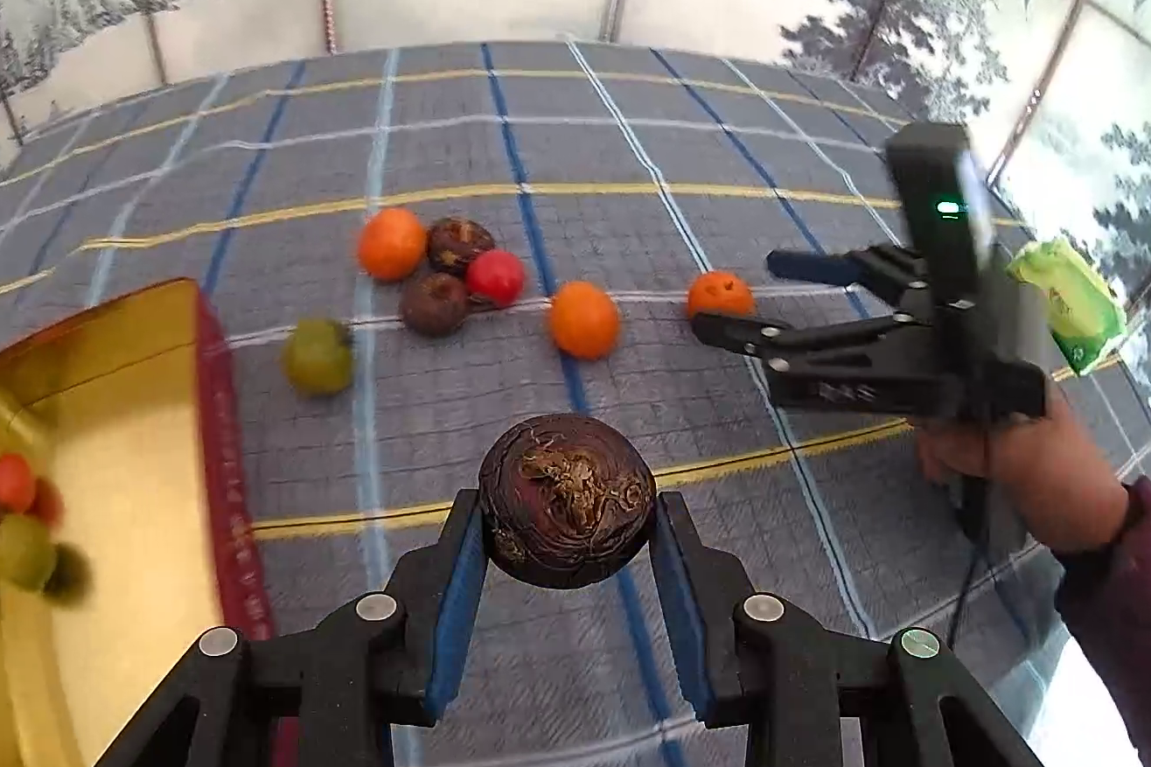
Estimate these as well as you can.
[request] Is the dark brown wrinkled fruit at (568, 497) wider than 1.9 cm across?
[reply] Yes
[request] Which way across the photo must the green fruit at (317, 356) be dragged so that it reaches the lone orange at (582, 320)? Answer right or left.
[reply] right
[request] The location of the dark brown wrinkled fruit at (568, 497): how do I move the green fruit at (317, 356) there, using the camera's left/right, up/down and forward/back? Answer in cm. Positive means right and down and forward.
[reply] 11.1, 3.0, -11.4
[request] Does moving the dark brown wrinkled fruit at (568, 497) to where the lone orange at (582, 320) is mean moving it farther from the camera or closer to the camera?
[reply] farther
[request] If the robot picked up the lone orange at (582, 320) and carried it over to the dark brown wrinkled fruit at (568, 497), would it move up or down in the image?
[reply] down
